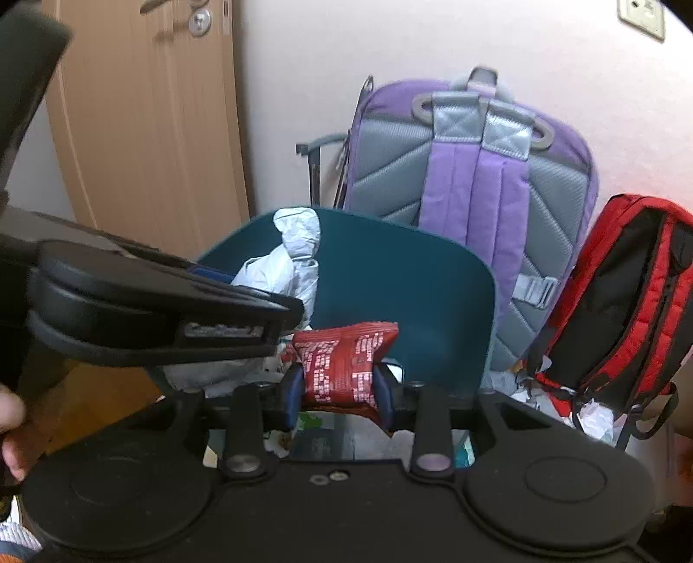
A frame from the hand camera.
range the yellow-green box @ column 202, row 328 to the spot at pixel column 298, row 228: no yellow-green box visible
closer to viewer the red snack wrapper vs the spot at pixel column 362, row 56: the red snack wrapper
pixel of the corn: no corn visible
